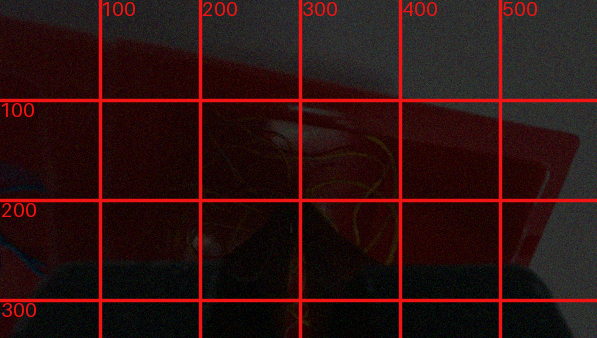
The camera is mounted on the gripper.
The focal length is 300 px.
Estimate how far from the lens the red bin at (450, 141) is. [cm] 7.1
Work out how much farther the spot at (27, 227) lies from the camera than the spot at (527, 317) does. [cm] 9.7
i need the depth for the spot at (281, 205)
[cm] 13.6
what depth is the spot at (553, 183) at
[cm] 8.4
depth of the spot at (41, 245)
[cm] 12.8
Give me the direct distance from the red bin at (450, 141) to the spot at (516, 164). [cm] 2.9
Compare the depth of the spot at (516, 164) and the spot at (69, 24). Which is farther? spot at (69, 24)
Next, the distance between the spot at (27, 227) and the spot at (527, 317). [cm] 16.6
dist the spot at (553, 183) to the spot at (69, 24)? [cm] 17.2
